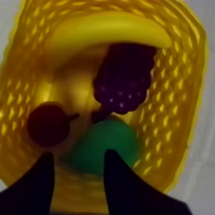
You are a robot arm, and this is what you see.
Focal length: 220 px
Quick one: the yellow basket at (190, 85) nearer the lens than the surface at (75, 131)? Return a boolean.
true
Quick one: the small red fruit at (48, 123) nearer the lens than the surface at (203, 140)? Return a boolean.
true
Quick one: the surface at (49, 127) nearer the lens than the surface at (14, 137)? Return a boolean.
false
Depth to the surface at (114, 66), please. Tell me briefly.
Close to 0.248 m.
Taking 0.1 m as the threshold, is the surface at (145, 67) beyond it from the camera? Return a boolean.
true
